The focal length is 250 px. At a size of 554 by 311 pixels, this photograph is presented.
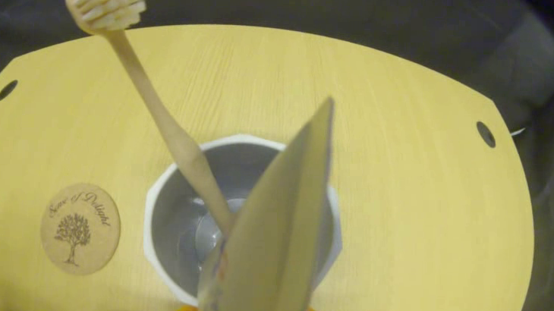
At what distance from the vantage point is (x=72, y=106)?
21.1 centimetres

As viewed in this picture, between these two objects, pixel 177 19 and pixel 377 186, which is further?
pixel 177 19

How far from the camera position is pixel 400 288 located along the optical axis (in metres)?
0.169

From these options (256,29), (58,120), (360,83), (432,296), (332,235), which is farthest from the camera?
(256,29)

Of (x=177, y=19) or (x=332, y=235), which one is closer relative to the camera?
(x=332, y=235)

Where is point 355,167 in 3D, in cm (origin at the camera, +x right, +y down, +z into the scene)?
(7.5, 1.1, 22.4)

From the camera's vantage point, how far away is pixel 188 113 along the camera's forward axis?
229mm

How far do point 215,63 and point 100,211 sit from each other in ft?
0.746

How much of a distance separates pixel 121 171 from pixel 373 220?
0.229 metres

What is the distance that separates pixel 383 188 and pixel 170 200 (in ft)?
0.630

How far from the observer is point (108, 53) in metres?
0.269

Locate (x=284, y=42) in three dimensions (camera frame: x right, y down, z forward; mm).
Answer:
(16, -189, 321)

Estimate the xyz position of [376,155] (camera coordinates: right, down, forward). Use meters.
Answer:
(0.101, -0.003, 0.235)

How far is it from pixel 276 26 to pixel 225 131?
32.1 cm

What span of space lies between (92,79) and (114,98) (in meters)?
0.072

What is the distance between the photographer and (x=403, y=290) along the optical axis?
168mm

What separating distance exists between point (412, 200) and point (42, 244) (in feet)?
1.202

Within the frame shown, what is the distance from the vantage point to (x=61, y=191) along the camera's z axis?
0.522 ft

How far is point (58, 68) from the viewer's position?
0.245 metres

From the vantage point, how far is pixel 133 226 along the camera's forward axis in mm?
162

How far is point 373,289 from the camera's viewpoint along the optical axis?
16.6 centimetres

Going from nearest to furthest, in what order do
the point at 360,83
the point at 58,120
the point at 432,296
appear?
the point at 432,296 < the point at 58,120 < the point at 360,83
